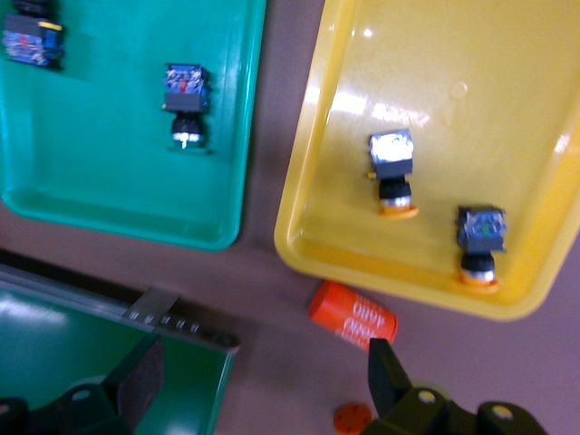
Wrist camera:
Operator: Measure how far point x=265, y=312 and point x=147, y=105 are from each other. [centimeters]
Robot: 25.0 centimeters or so.
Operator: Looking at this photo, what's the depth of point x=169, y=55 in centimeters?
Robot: The depth is 33.1 centimeters.
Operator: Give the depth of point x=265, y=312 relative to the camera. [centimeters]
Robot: Estimated at 39.4 centimeters.
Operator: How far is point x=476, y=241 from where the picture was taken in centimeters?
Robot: 32.2 centimeters, roughly.
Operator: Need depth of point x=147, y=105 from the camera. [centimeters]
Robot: Looks like 34.5 centimeters.
